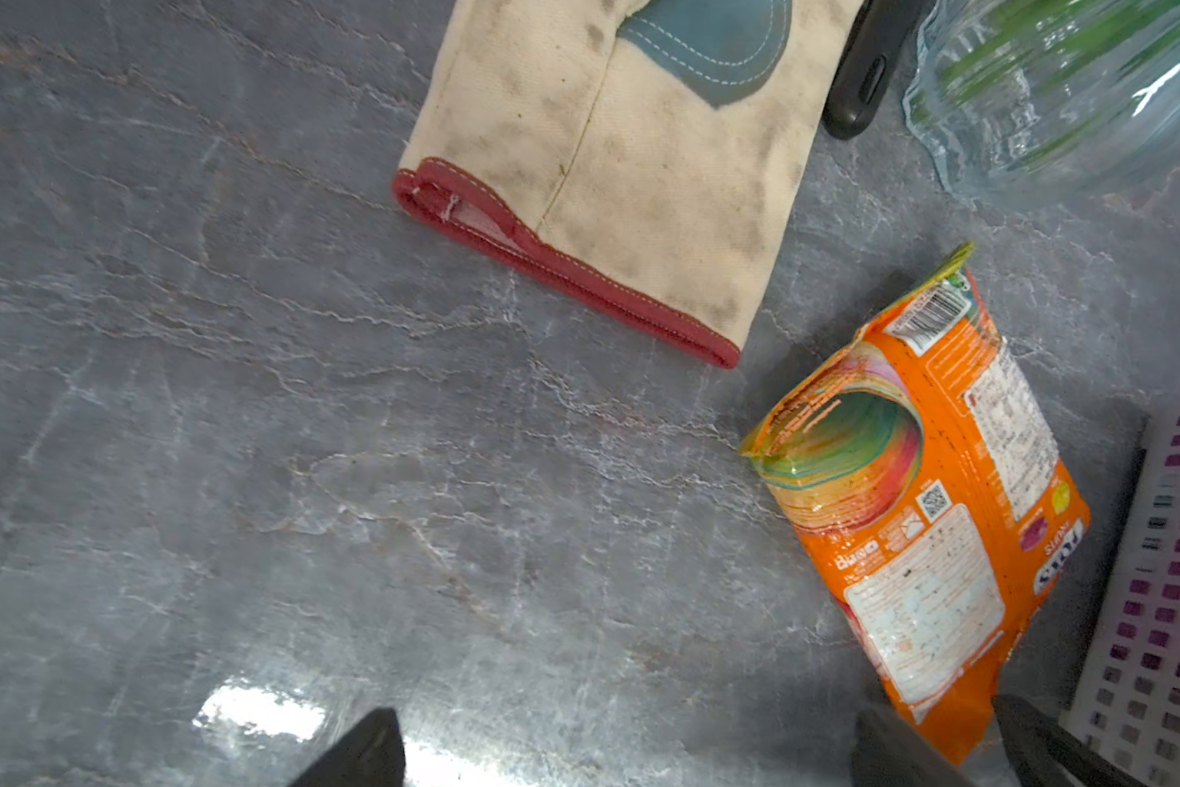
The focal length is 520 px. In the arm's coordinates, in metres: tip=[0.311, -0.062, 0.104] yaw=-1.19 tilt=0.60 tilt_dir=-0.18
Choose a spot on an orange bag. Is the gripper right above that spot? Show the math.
Orange bag: at (904, 456)
Going straight down, the gripper lands at: (534, 603)
Gap right in the image ≈ 0.134 m
Gap up in the image ≈ 0.047 m
Image right, in the arm's axes = (cos(yaw), sin(yaw)) = (cos(-1.19), sin(-1.19)) = (0.372, -0.928)
Image up, in the arm's axes = (-sin(yaw), cos(yaw)) = (0.928, 0.372)
Move = gap right * image right + gap up * image up = 0.134 * (0.372, -0.928) + 0.047 * (0.928, 0.372) = (0.093, -0.107) m
Target = tip + move = (0.311, -0.062) + (0.093, -0.107) = (0.404, -0.169) m
Length of the move = sqrt(0.093^2 + (-0.107)^2) = 0.142 m
Lined up (within 0.02 m)? 0.142 >= 0.02, so no
